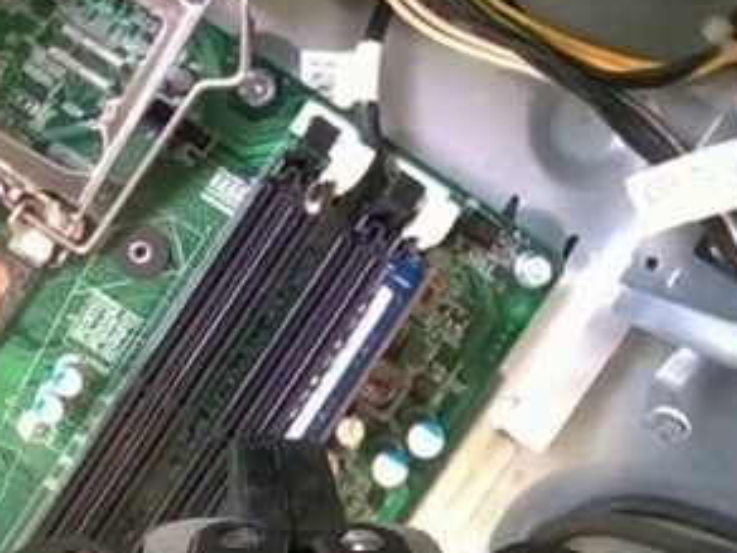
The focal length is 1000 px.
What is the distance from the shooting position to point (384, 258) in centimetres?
21.4

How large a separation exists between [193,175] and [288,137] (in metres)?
0.02

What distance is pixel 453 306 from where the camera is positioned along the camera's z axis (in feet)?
0.74

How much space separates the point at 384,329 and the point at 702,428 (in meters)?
0.10

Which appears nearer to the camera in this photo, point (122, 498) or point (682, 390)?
point (122, 498)

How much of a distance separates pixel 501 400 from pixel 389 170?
0.205ft

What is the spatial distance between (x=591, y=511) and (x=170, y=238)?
11.8 cm

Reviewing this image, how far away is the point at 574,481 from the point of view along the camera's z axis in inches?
9.90

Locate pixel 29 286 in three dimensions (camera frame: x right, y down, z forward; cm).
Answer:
(-7.3, 0.2, 20.9)

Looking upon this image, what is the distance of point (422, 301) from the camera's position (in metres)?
0.22

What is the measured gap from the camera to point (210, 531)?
0.395ft

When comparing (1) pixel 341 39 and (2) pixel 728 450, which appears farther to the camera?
(2) pixel 728 450

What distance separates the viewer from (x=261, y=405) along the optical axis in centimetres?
21.6

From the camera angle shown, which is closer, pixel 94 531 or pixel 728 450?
pixel 94 531

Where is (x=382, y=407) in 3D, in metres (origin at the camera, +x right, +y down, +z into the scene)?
(0.002, 0.028, 0.219)

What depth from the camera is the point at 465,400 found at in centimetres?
23.0

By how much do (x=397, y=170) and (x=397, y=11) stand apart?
1.37 inches

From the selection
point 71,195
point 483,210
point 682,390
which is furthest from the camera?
point 682,390

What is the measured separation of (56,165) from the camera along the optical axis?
198mm

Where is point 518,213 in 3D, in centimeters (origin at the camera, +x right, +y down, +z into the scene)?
(3.4, -1.5, 23.5)

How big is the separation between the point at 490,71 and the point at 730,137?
5.1 cm

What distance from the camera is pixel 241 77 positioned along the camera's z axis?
0.19 m

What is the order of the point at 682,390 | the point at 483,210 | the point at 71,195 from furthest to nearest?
the point at 682,390
the point at 483,210
the point at 71,195
